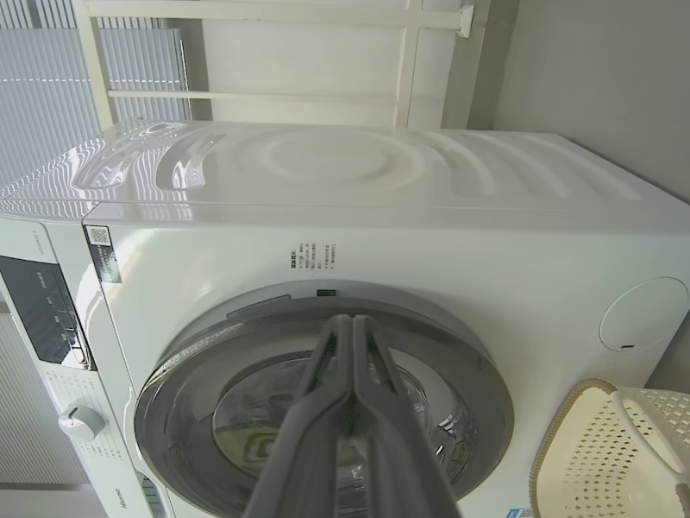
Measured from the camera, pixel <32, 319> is 0.433m away.
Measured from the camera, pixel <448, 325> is 0.401m away.
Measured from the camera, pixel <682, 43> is 0.483m away.
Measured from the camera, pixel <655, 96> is 0.527m away.
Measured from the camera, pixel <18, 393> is 1.488m away.
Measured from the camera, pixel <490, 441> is 0.485m away.
